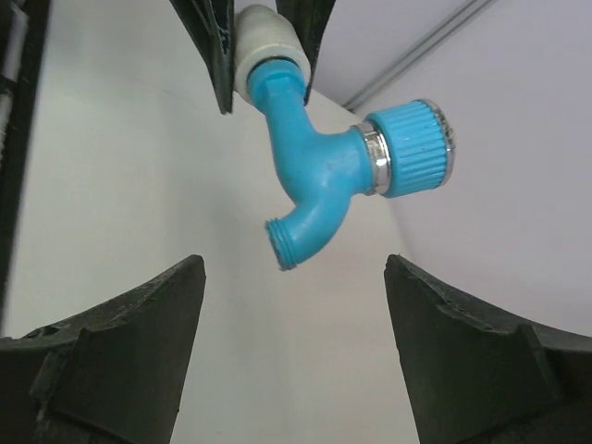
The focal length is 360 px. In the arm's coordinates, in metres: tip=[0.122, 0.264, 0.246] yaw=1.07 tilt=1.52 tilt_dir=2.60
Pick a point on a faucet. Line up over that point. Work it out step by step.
Faucet: pixel (398, 153)
Spot straight below the gripper: (294, 262)
Gap right in the image ≈ 0.007 m
Gap up in the image ≈ 0.028 m
Image right, in the arm's axes = (cos(yaw), sin(yaw)) = (cos(1.07), sin(1.07)) = (0.480, 0.877)
Image up, in the arm's axes = (-sin(yaw), cos(yaw)) = (-0.877, 0.480)
Move = gap right · image right + gap up · image up = 0.007 · (0.480, 0.877) + 0.028 · (-0.877, 0.480) = (-0.021, 0.020) m
Goal = tip + move = (0.122, 0.264) + (-0.021, 0.020) = (0.101, 0.284) m
Length of the move = √((-0.021)² + 0.020²) = 0.029 m
Lined up to begin with (within 0.02 m)? 0.029 ≥ 0.02, so no
